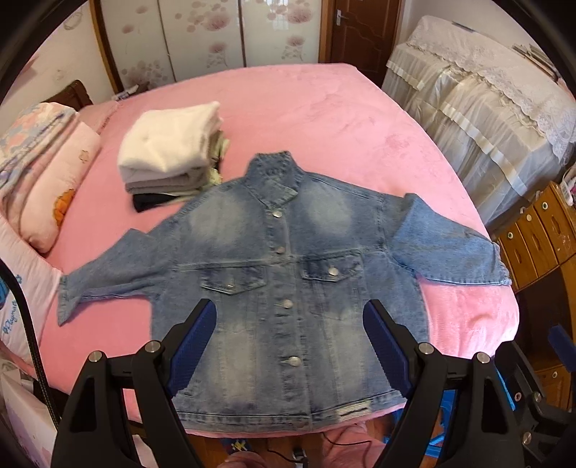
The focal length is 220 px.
Query: Measure how far pixel x=226, y=305 and the blue denim jacket located at x=281, y=266 are from each other.
Result: ~128 millimetres.
Query: How far does the camera sit from pixel x=192, y=90?
Result: ~958 millimetres.
Query: Find the depth of the blue denim jacket located at x=281, y=266.
Result: ~432 millimetres.
Query: Measure how far the pink bed located at x=324, y=119 and pixel x=370, y=208 are from each other.
Result: ~426 millimetres.
Query: Measured from the camera, is the pink bed located at x=324, y=119 farther than pixel x=370, y=208? Yes or no?
Result: Yes.
Query: Determine whether pixel x=232, y=97 is positioned at a distance of less than 1700 millimetres from the camera. Yes or no?
Result: Yes.
